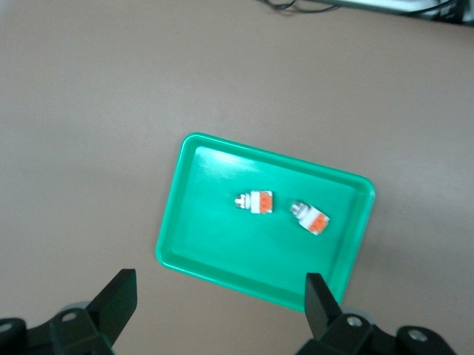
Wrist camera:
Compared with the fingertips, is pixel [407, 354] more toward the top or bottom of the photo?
bottom

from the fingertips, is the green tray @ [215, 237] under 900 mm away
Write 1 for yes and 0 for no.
1

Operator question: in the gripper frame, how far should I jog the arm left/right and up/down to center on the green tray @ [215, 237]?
left by 35 mm, then down by 74 mm

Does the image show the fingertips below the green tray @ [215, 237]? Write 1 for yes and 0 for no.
1

